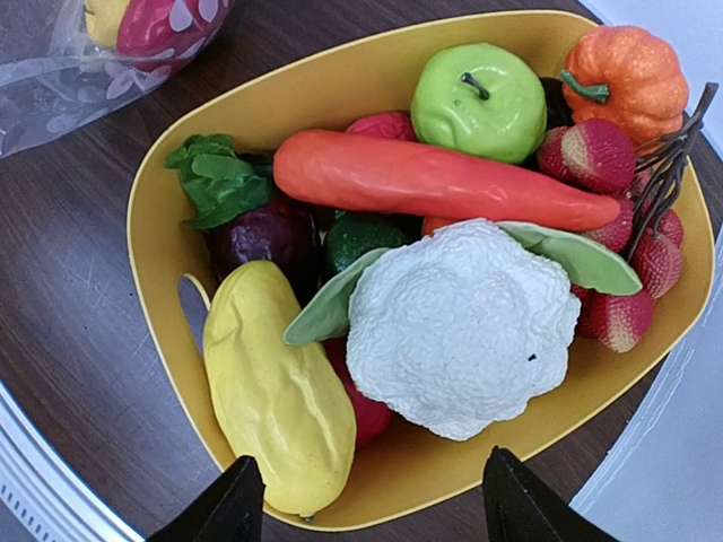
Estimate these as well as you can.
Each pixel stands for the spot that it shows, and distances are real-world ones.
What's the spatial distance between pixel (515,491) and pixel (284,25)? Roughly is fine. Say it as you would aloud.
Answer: Thirty-five centimetres.
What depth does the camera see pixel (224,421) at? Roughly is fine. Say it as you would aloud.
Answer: Fourteen centimetres.
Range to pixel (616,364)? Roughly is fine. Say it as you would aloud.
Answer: Eighteen centimetres.
